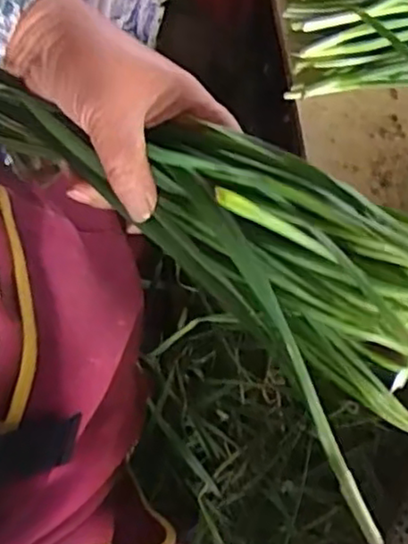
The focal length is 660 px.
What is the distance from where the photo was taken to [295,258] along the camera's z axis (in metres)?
0.326

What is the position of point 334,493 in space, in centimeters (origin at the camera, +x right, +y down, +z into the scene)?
(13.5, 22.9, 66.9)

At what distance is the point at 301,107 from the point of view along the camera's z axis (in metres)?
0.521

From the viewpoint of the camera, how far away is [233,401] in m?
0.645

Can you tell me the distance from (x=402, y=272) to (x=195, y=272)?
4.36 inches

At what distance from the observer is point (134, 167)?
0.352m

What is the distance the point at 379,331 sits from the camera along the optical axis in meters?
0.301

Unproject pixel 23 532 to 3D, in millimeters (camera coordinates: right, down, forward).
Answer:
(-106, 156, 406)

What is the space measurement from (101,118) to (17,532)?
9.75 inches

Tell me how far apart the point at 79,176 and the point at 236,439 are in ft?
1.256

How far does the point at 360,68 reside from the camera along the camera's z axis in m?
0.491

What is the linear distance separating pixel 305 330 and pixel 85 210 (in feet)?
0.730

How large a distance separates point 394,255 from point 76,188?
173mm

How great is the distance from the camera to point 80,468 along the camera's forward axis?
44.0 cm

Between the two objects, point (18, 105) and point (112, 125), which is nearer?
point (112, 125)

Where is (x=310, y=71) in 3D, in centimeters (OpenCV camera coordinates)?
(8.4, -15.7, 51.2)

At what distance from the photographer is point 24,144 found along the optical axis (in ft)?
1.316

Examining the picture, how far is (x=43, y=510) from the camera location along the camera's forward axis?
41.7cm

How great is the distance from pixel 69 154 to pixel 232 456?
0.403 m
